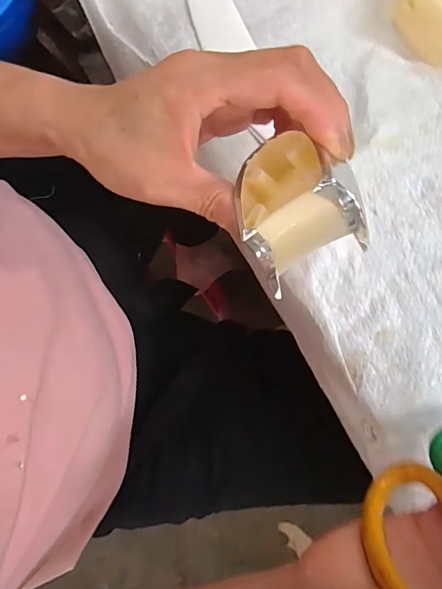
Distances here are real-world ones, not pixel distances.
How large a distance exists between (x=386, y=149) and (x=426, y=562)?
21.1 centimetres

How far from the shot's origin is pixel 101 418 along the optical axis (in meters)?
0.29

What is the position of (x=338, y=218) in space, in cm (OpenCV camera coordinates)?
(4.6, -3.1, 15.7)

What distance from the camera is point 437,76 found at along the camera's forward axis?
251 millimetres

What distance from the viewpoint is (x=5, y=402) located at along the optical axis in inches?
9.11

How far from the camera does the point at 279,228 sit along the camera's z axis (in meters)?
0.17

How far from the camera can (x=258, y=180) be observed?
0.609 ft

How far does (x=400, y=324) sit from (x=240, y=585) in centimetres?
15.6

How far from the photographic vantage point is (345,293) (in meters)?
0.26

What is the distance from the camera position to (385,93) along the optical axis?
252mm

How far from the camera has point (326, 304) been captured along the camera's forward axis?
0.863 feet

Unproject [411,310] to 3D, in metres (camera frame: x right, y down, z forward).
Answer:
(0.117, 0.005, 0.258)

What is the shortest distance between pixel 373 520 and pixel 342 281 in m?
0.12

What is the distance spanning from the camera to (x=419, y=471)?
22.6 centimetres

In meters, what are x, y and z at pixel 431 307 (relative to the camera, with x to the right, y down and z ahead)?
(0.128, 0.003, 0.255)
